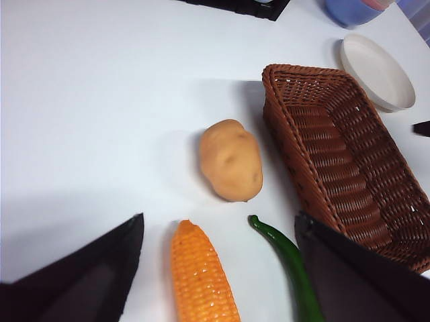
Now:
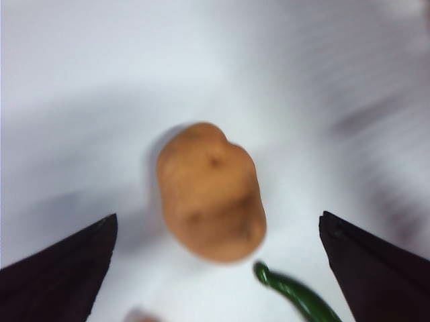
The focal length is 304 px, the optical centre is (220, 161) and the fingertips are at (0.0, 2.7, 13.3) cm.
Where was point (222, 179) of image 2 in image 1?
[244, 143]
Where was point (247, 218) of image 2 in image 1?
[256, 169]
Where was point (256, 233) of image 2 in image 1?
[259, 179]
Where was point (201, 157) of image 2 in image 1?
[233, 131]
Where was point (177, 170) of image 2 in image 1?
[219, 135]
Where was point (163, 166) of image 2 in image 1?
[209, 135]
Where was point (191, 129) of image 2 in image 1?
[226, 120]
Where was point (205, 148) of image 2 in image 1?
[235, 128]
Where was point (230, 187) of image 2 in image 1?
[249, 148]
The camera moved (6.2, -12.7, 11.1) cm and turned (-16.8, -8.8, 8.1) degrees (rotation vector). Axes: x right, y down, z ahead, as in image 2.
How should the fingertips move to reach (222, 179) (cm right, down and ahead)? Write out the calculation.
Same point in image 1: (244, 143)
Lens distortion: small
Corrected for the turn = (244, 143) rotated by (16.8, 8.8, -8.1) degrees = (286, 41)
Disparity in y = 41 - 179 = -138 px
Pixels from centre = 41 - 161 = -120 px
Depth = (focal length * move down - pixels from centre * move ahead) / disparity = (304 * (-12.7) - (-120) * 11.1) / (-138) = (-3860.8 - (-1332)) / (-138) = -2528.8 / (-138) = 18.3 cm
Right of the camera = (x - centre x) * depth / focal length = (222 - 220) * 18.3 / 304 = 0.1 cm
Down from the camera = (y - centre y) * depth / focal length = (179 - 161) * 18.3 / 304 = 1.1 cm
Offset = (right, down, depth) - fingertips = (0.1, 1.1, 18.3) - (0.0, 2.7, 13.3) = (0.1, -1.6, 5.0) cm
Is that point where the fingertips would close? no
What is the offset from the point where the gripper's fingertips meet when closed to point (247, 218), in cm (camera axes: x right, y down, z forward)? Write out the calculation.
Same point in image 1: (256, 169)
Lens distortion: small
Corrected for the turn = (256, 169) rotated by (16.8, 8.8, -8.1) degrees = (301, 68)
Disparity in y = 68 - 218 = -150 px
Pixels from centre = 68 - 161 = -93 px
Depth = (focal length * move down - pixels from centre * move ahead) / disparity = (304 * (-12.7) - (-93) * 11.1) / (-150) = (-3860.8 - (-1032.3)) / (-150) = -2828.5 / (-150) = 18.9 cm
Right of the camera = (x - centre x) * depth / focal length = (247 - 220) * 18.9 / 304 = 1.7 cm
Down from the camera = (y - centre y) * depth / focal length = (218 - 161) * 18.9 / 304 = 3.5 cm
Offset = (right, down, depth) - fingertips = (1.7, 3.5, 18.9) - (0.0, 2.7, 13.3) = (1.7, 0.8, 5.6) cm
Is that point where the fingertips would close? no
